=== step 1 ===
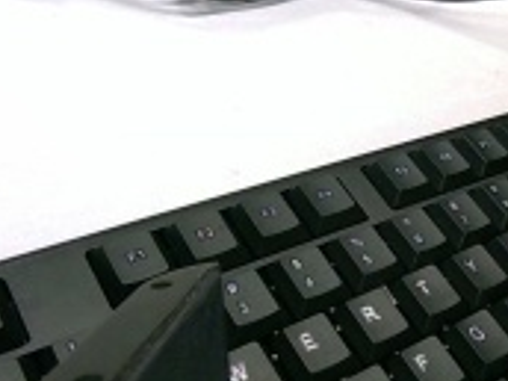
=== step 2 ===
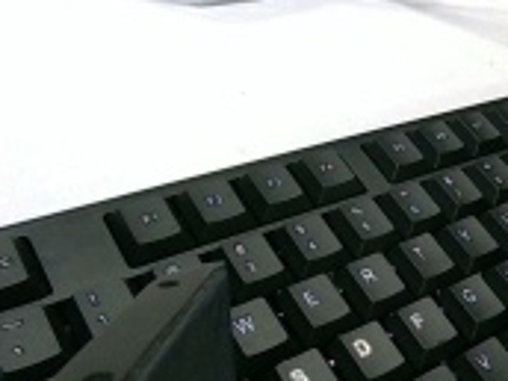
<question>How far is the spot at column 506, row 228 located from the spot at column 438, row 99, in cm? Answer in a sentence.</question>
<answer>It comes to 9.8 centimetres.</answer>
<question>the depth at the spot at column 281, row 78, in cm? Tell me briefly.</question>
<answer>27.2 centimetres, roughly.</answer>
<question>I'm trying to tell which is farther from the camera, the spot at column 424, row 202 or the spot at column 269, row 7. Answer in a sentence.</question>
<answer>It's the spot at column 269, row 7.</answer>
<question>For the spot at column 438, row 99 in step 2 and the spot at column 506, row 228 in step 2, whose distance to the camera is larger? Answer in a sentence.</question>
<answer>That would be the spot at column 438, row 99 in step 2.</answer>
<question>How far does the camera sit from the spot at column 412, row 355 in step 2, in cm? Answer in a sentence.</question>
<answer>It's roughly 16.3 centimetres from the lens.</answer>
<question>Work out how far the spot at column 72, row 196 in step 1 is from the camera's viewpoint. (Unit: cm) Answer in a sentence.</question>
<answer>It's 21.1 centimetres away.</answer>
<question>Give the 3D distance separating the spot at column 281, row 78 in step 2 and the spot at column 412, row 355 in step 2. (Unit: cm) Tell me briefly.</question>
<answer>Somewhere around 14.4 centimetres.</answer>
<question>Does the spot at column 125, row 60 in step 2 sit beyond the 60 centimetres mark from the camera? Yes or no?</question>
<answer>no</answer>
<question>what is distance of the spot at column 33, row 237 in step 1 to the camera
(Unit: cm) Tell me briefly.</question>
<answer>Roughly 19.8 centimetres.</answer>
